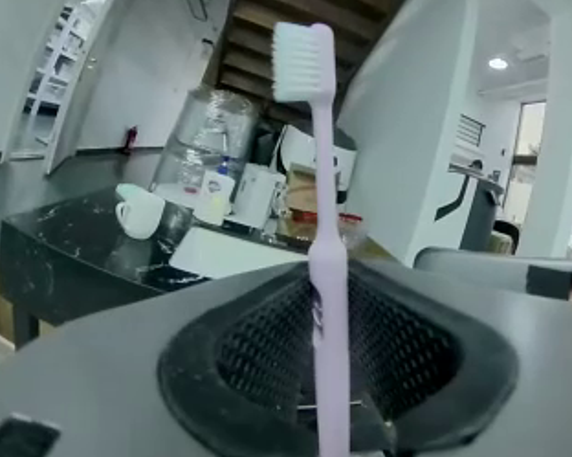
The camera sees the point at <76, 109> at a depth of 2.10 meters.
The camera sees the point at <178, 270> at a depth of 0.53 meters.
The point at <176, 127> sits 1.76 meters from the camera.
